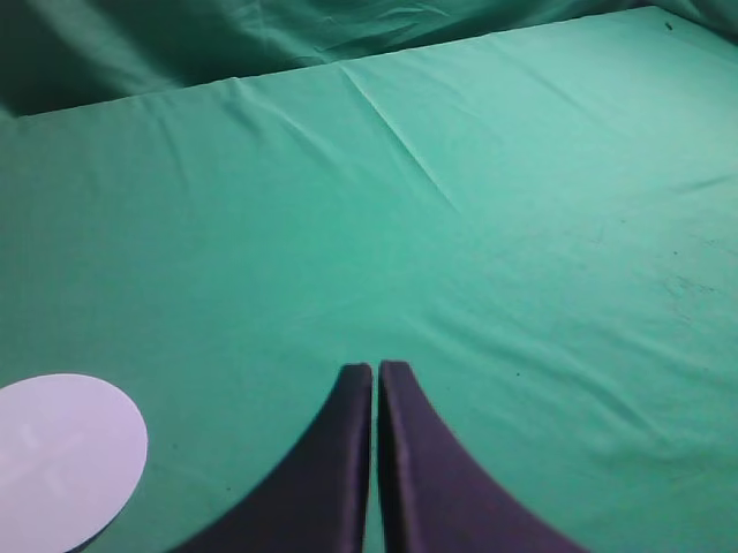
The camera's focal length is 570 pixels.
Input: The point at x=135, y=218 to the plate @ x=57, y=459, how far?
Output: About 22.2 cm.
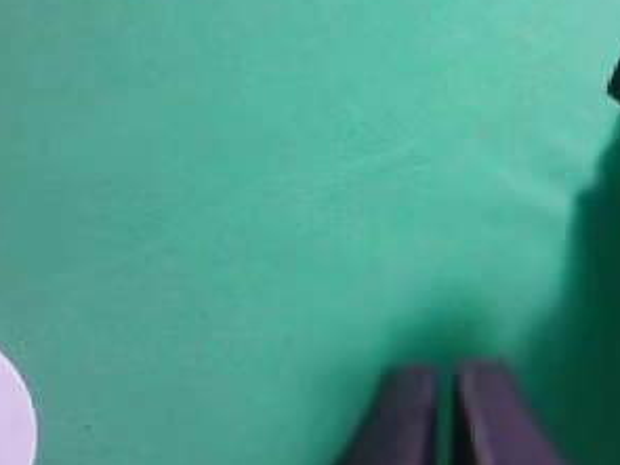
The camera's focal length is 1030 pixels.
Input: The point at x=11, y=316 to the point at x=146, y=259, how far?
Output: About 5.2 cm.
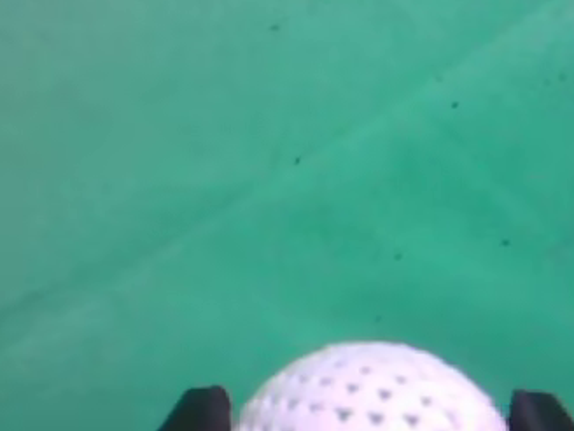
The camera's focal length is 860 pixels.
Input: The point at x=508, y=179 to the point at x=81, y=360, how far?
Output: About 9.7 cm.
